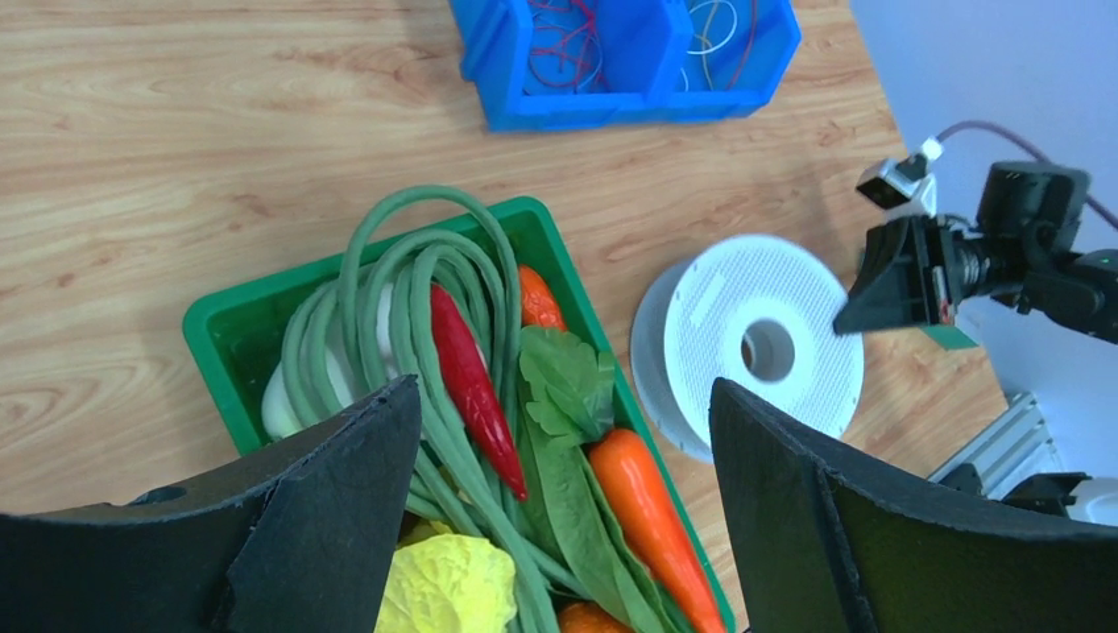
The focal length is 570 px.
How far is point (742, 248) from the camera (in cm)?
48.7
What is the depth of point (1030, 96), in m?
0.72
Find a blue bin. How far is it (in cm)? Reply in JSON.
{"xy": [650, 89], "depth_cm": 49.6}
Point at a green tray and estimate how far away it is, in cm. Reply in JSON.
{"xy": [235, 323], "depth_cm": 33.6}
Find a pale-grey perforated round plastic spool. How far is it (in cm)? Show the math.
Location: (738, 309)
Edges: (633, 366), (831, 328)
Span in the image = sqrt((831 - 633)^2 + (366 - 328)^2) = 202 px
True span: about 17.8 cm
Depth = focal length * true span / span in the image = 570 * 17.8 / 202 = 50.2 cm
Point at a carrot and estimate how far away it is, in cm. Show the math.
Location: (622, 462)
Edges: (632, 548), (681, 525)
Span in the image = sqrt((681 - 632)^2 + (548 - 525)^2) = 54 px
True span: about 3.9 cm
Depth = focal length * true span / span in the image = 570 * 3.9 / 54 = 41.2 cm
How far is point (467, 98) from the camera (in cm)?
48.8
